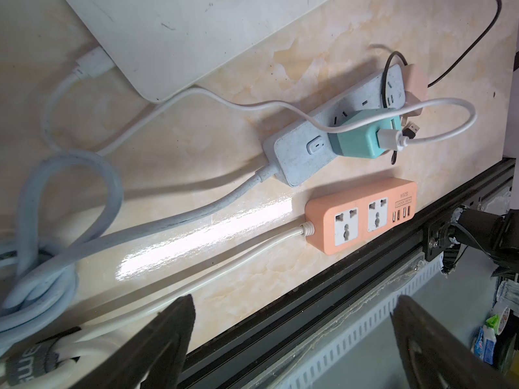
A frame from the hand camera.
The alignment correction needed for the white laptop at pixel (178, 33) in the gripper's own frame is 0.071 m left and 0.108 m up.
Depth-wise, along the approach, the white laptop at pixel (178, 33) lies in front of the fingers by 0.104 m.
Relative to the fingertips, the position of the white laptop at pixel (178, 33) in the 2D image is higher.
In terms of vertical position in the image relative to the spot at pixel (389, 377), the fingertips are further up.
